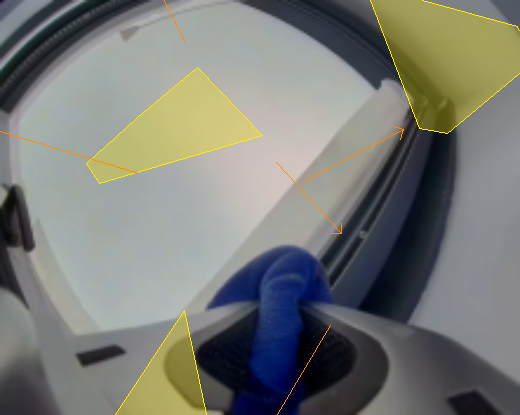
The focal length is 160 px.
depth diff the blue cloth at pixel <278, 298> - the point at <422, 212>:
-3.3 cm
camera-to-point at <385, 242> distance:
11.6 cm
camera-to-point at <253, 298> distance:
10.2 cm
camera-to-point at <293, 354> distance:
6.8 cm
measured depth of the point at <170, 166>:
18.5 cm
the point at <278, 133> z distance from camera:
21.7 cm
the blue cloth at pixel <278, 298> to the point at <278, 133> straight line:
20.4 cm
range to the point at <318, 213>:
19.4 cm
